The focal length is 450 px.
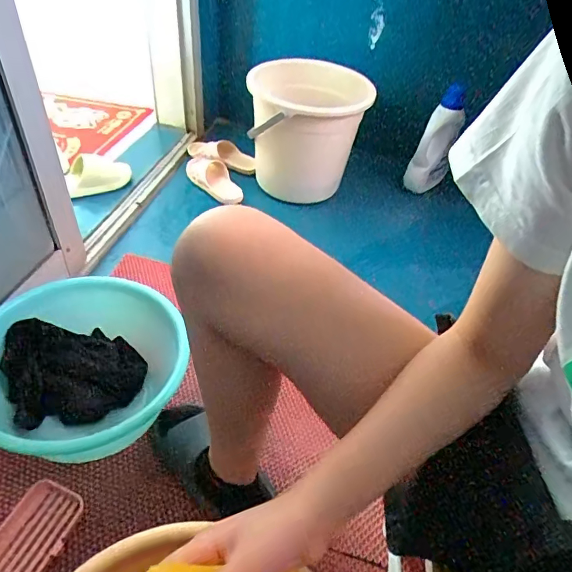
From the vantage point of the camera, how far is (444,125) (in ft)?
3.94

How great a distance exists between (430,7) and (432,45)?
0.265 feet

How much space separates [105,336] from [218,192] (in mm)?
581

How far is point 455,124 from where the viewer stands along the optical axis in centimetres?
120.3

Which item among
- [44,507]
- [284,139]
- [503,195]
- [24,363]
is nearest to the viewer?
[503,195]

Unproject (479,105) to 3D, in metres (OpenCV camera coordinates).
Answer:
(0.501, -0.470, 1.194)

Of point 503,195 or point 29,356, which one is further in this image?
point 29,356

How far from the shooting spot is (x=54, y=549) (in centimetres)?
56.8

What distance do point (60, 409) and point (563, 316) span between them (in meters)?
0.70

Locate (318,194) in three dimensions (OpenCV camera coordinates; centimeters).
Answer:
(8.5, -24.7, 121.7)

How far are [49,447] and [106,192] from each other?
72.9 cm

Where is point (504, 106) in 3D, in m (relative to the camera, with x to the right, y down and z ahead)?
(0.142, -0.117, 0.300)

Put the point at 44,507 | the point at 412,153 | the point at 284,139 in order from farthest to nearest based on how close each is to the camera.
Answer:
the point at 412,153, the point at 284,139, the point at 44,507

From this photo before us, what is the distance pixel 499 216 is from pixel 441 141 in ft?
3.28

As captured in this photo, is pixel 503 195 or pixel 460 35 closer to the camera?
pixel 503 195

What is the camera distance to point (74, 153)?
1.22 metres

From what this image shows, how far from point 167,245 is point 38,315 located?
495 millimetres

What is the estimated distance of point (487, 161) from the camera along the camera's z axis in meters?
0.32

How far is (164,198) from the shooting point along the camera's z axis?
118.8cm

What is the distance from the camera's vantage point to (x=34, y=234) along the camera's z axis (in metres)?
0.82

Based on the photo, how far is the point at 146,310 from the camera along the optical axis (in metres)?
0.78

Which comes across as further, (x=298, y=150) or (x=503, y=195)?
(x=298, y=150)

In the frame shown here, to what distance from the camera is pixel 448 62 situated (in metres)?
1.12
